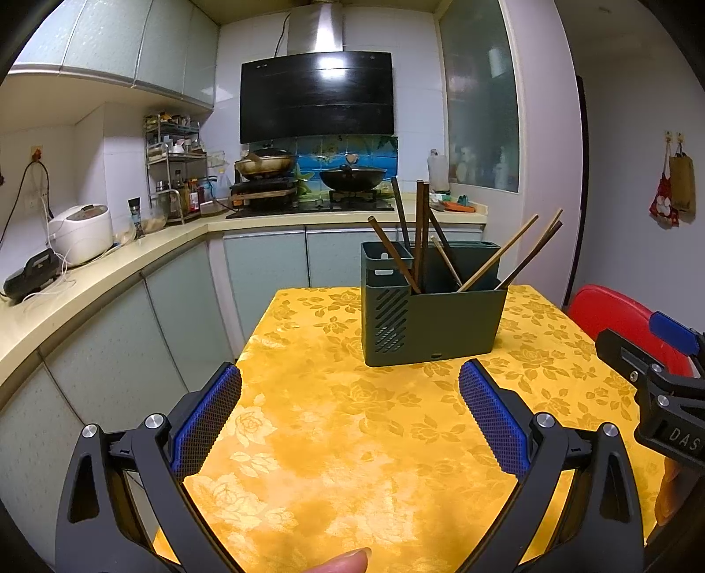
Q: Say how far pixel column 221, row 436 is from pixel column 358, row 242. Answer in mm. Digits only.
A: 900
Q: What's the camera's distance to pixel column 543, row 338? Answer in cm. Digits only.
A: 40.1
